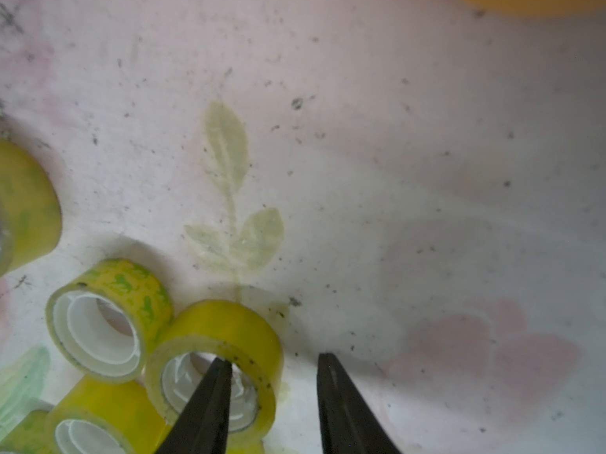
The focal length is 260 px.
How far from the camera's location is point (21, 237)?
0.080 metres

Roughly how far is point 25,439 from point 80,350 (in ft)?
0.278

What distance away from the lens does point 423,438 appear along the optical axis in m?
0.111

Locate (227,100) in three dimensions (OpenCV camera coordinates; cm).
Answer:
(-2.3, -3.5, 7.5)

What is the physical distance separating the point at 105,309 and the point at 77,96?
0.258ft

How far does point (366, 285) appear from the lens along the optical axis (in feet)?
0.300

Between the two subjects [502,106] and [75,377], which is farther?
[75,377]

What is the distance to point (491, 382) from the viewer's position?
10.0cm

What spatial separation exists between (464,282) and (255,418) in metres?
0.080

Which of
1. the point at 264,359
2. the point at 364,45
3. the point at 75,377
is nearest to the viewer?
the point at 364,45

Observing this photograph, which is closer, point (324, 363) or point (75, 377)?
point (324, 363)

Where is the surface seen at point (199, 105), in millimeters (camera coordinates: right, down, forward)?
(-32, -34, 76)

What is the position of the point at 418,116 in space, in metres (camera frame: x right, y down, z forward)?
(0.030, -0.028, 0.074)

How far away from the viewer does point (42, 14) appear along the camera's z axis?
70 millimetres

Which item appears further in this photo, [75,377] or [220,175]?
[75,377]

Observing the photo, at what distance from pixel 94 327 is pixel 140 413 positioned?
44mm

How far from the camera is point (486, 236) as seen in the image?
8.4 centimetres

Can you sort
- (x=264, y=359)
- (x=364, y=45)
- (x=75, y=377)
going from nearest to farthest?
(x=364, y=45)
(x=264, y=359)
(x=75, y=377)

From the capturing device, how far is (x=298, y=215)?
0.085 m

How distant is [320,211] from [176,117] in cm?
5.3

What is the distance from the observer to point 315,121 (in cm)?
7.6

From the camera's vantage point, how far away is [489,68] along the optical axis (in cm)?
7.0

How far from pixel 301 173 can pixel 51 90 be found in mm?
87
